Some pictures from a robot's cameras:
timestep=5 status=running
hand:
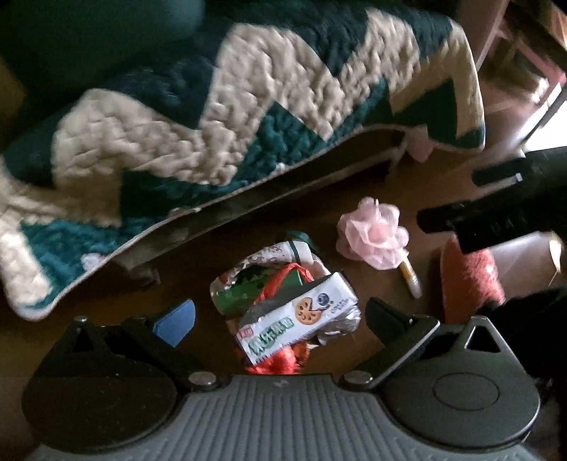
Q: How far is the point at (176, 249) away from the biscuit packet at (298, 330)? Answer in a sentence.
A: That's roughly 30.3 cm.
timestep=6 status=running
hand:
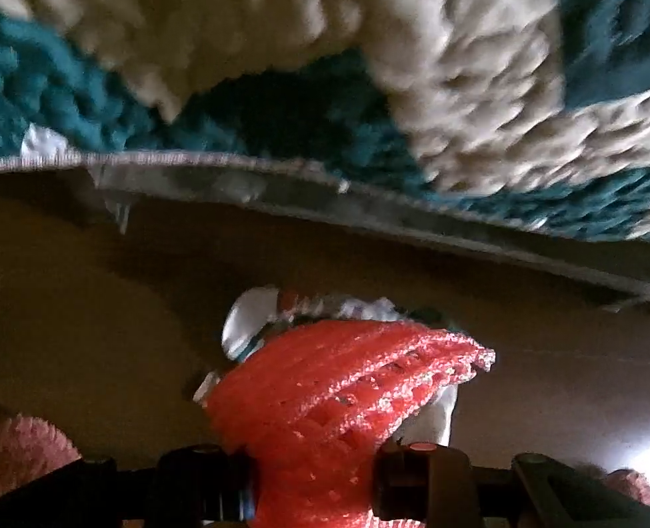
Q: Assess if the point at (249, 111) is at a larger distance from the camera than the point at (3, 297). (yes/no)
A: No.
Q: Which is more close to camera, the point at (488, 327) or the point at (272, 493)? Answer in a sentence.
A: The point at (272, 493) is closer to the camera.
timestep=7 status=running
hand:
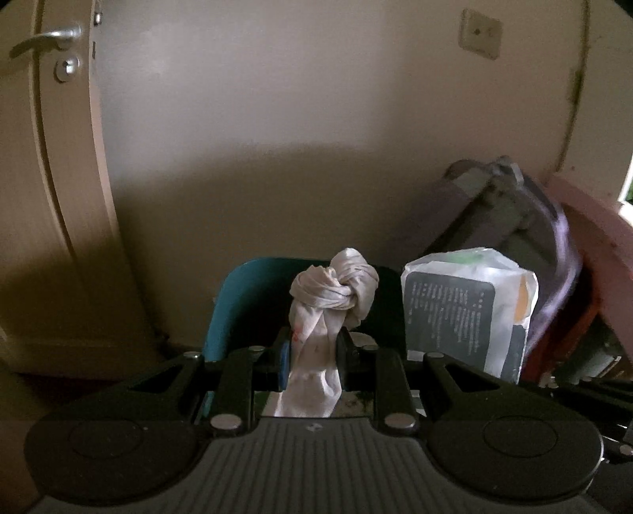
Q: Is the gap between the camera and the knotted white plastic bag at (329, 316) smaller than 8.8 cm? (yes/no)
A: No.
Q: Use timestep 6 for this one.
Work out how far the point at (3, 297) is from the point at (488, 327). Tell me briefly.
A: Around 46.7 cm, point to point.
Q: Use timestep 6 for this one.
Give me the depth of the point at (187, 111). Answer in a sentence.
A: It's 20.4 cm away.
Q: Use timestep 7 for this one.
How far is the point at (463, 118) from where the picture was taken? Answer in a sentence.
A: It's 45.7 cm away.
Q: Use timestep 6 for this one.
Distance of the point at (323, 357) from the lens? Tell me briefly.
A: Roughly 12.3 cm from the viewpoint.
